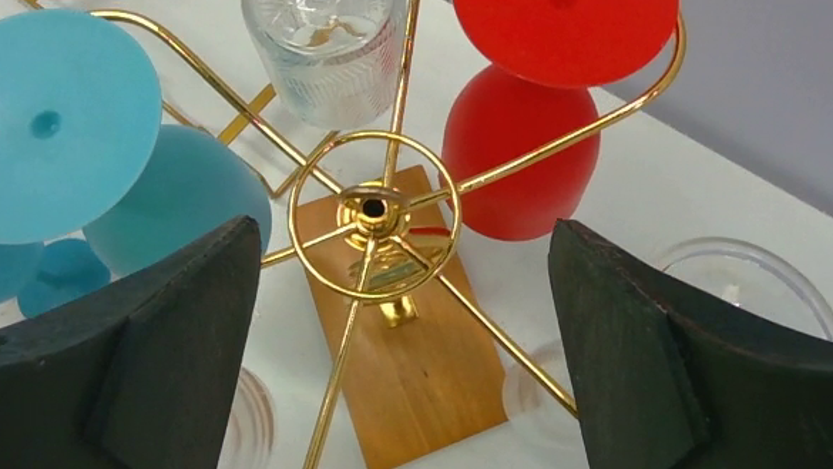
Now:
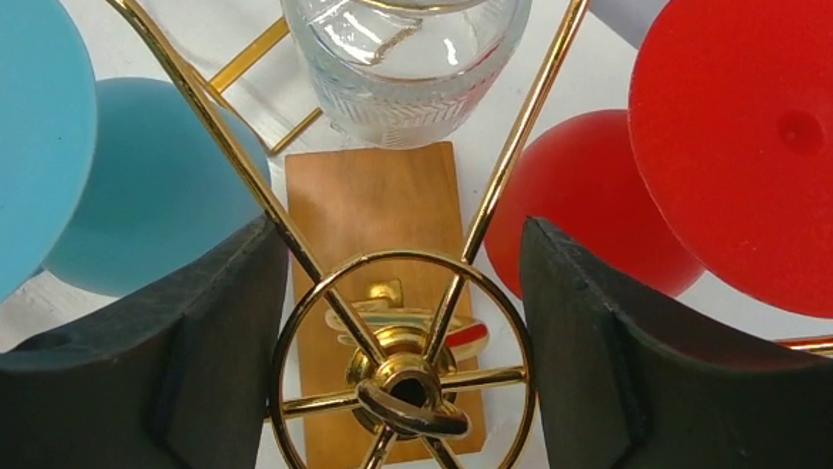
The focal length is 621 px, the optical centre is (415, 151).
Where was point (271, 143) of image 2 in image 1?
[274, 186]
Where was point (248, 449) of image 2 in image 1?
on the gripper
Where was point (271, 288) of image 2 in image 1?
on the gripper
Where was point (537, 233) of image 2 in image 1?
on the gripper
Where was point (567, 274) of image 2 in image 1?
on the gripper
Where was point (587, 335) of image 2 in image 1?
on the gripper
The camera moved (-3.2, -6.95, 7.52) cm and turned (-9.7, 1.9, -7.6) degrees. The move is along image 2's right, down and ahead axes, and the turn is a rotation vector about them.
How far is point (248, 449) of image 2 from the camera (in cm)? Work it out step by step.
In image 1: it moves with the camera, so can't triangulate
Depth ≈ 10.7 cm
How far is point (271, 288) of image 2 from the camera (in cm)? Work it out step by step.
In image 1: it moves with the camera, so can't triangulate
Depth ≈ 12.3 cm
